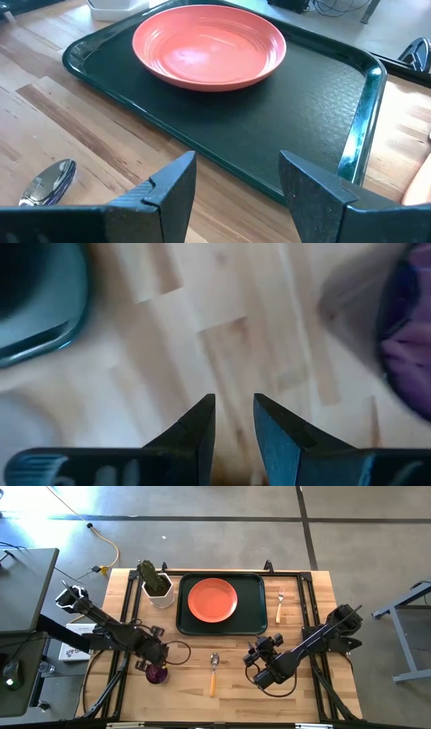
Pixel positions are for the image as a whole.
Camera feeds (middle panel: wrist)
* **left or right from the jaws to the cup near column 408, row 344:** right
* **Wrist-cam up/down from the tool axis toward the cup near column 408, row 344:** up
* **viewer distance to the cup near column 408, row 344:** 168 mm
